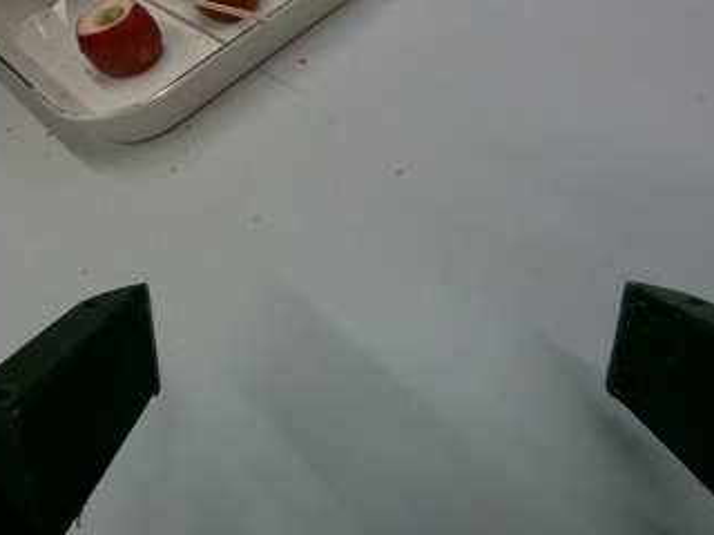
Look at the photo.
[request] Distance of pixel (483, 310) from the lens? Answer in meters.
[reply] 0.122 m
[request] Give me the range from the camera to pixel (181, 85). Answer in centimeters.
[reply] 16.1 cm
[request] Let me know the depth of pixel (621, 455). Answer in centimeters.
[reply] 10.1 cm
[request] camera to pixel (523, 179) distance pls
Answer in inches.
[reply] 5.6 in
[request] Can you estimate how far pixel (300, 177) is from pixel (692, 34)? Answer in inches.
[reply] 5.4 in
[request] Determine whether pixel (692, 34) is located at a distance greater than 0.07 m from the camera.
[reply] Yes
